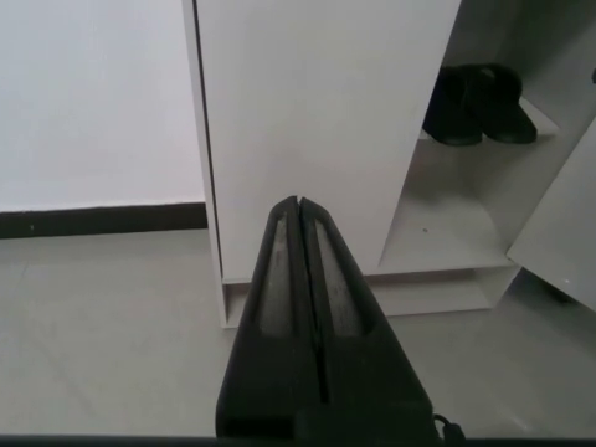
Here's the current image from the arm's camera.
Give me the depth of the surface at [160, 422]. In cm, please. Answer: 66.4 cm
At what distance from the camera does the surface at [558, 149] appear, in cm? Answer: 66.1 cm
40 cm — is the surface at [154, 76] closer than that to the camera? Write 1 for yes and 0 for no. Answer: 0
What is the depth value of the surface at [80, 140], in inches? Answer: 30.4 in
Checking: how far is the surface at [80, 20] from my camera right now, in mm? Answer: 642 mm
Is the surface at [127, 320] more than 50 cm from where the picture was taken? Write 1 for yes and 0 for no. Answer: 1
